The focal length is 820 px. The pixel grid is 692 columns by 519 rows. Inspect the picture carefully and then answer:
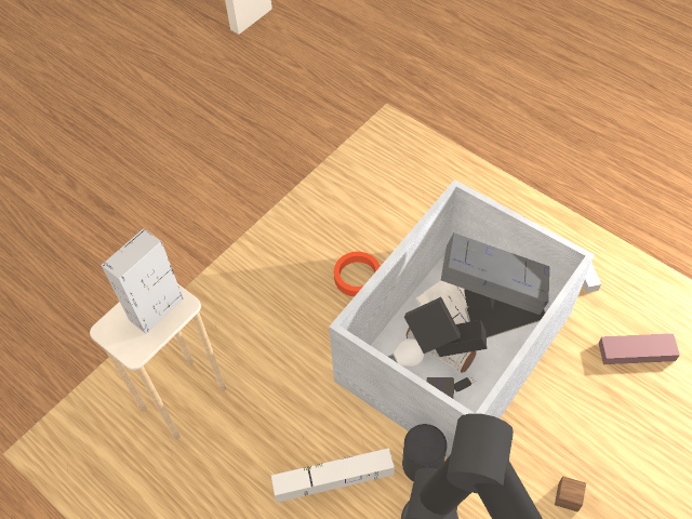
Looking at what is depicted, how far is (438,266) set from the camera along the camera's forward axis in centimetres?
172.9

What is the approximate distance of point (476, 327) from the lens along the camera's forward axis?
58.44 inches

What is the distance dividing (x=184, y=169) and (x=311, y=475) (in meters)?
1.545

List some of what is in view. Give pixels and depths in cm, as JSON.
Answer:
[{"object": "box", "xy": [143, 280], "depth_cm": 121.3}, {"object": "bulb", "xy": [408, 354], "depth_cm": 153.6}, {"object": "can", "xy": [423, 449], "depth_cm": 139.8}, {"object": "block", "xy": [638, 348], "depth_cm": 158.3}]

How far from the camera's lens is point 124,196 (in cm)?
268.8

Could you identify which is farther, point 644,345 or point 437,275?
point 437,275

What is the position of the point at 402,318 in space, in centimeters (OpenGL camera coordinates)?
(11.6, -12.0, -166.2)

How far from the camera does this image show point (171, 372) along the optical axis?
1613mm

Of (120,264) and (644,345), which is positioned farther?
(644,345)

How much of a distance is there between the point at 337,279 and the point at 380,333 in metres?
0.146

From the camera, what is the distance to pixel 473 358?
5.184ft

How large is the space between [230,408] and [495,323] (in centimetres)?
53.2

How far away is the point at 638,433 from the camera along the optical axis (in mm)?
1517

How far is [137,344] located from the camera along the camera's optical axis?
1.291 metres

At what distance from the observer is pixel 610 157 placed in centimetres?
272.0

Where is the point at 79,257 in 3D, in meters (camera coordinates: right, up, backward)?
(-0.835, 0.005, -2.557)

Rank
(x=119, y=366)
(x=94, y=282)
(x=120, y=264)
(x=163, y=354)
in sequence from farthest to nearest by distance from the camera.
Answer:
(x=94, y=282) > (x=163, y=354) > (x=119, y=366) > (x=120, y=264)

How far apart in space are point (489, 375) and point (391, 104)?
1513mm
